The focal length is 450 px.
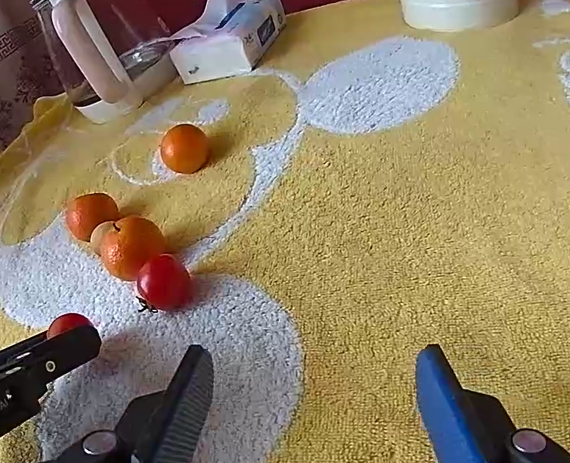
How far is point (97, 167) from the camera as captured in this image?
410mm

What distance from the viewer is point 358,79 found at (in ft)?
1.148

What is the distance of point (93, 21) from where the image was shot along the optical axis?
16.91 inches

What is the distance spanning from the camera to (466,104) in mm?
287

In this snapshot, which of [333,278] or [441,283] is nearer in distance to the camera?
[441,283]

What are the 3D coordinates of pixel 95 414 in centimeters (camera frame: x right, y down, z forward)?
(-9.9, 9.3, 20.6)

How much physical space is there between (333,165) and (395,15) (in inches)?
10.67

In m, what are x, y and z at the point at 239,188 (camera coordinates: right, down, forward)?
(-0.031, -0.029, 0.305)

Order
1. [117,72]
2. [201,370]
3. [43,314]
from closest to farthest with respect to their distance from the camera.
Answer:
[201,370]
[43,314]
[117,72]

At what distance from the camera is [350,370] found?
0.181 meters

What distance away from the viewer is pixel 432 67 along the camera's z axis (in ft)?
1.086

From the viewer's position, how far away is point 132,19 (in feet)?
1.591

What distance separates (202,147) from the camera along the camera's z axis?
33.6 centimetres

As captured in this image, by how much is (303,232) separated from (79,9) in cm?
36.1

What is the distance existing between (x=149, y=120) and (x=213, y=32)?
117 mm

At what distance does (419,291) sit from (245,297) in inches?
3.49

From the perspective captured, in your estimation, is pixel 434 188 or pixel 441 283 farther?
pixel 434 188

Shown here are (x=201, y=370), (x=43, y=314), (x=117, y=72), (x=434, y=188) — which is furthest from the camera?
(x=117, y=72)

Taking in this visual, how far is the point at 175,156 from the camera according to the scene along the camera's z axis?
1.086 ft

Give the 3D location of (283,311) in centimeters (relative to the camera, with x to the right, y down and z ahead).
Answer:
(-0.1, 3.9, 21.6)

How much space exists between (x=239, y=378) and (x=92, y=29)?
40.4cm

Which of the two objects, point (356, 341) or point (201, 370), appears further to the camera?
point (356, 341)

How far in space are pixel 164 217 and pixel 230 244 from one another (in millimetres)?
74
